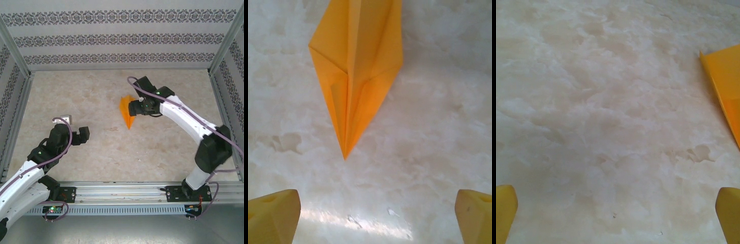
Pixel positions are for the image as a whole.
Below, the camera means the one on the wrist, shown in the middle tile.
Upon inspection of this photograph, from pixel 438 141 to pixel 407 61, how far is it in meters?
0.106

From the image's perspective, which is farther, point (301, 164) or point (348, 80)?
point (301, 164)

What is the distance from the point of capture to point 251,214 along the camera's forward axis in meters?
0.071

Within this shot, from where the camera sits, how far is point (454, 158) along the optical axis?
9.46 inches

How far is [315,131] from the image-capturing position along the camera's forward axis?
258mm

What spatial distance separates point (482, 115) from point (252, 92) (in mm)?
295

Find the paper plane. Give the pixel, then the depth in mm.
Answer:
(356, 76), 223 mm

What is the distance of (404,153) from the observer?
9.71 inches

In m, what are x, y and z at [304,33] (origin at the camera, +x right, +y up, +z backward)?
(-0.084, 0.113, -0.260)

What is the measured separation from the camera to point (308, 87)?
25.9cm

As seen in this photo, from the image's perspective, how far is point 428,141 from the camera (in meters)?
0.244

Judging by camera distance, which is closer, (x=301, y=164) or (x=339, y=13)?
(x=339, y=13)

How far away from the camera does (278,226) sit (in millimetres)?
76

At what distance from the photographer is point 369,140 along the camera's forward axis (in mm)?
251

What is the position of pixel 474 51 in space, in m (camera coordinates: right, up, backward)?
(0.127, 0.086, -0.237)

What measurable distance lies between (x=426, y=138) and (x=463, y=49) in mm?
118
